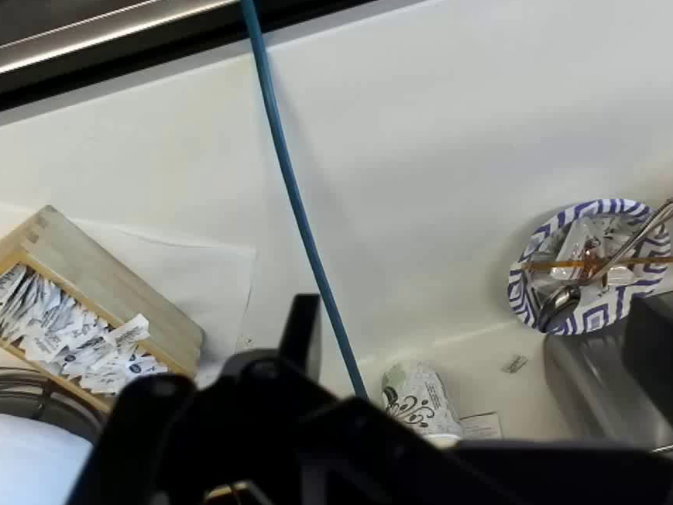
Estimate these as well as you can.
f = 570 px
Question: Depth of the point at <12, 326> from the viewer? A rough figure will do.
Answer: about 44 cm

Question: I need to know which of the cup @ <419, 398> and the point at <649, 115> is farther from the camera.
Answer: the cup @ <419, 398>

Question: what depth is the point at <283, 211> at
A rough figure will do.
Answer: about 48 cm

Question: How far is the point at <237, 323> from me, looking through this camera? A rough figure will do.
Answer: about 55 cm

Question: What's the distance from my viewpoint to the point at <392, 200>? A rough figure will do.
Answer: about 48 cm

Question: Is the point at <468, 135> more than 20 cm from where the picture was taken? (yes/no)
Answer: yes

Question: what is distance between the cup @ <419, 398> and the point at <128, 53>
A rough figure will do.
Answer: about 39 cm

